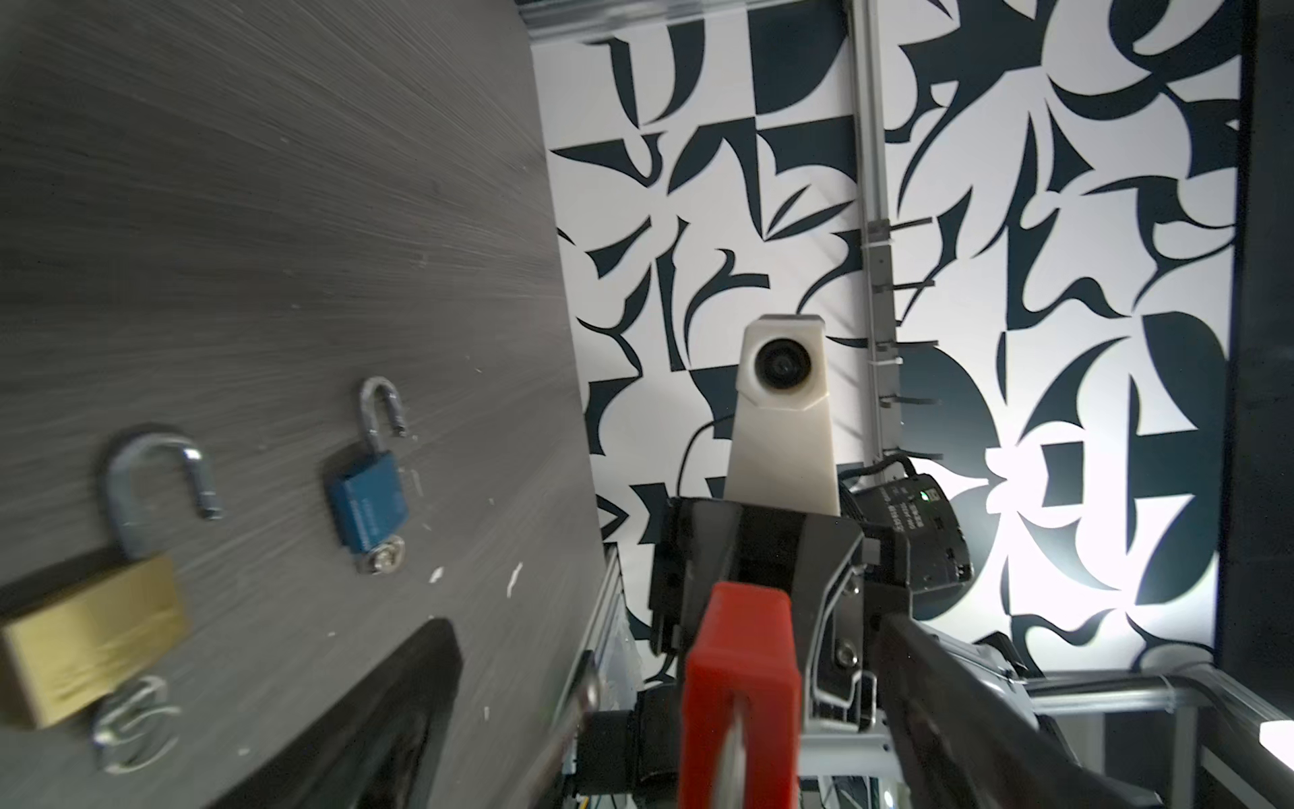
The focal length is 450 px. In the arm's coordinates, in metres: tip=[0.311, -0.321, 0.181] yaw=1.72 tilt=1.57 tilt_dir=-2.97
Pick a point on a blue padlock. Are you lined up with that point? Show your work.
Blue padlock: pixel (366, 495)
Going straight down, the gripper lands at: (659, 648)
Gap right in the image ≈ 0.024 m (as if seen from straight overhead; perspective puts the point's pixel left of the landing spot)
Gap up in the image ≈ 0.112 m
Image right, in the arm's axes = (cos(yaw), sin(yaw)) = (cos(1.72), sin(1.72)) = (-0.149, 0.989)
Image up, in the arm's axes = (-sin(yaw), cos(yaw)) = (-0.989, -0.149)
Move = gap right × image right + gap up × image up = 0.024 × (-0.149, 0.989) + 0.112 × (-0.989, -0.149) = (-0.114, 0.007) m
Target = tip + move = (0.311, -0.321) + (-0.114, 0.007) = (0.197, -0.314) m
Length of the move = √((-0.114)² + 0.007²) = 0.114 m
Lined up (within 0.02 m)? 0.114 ≥ 0.02, so no
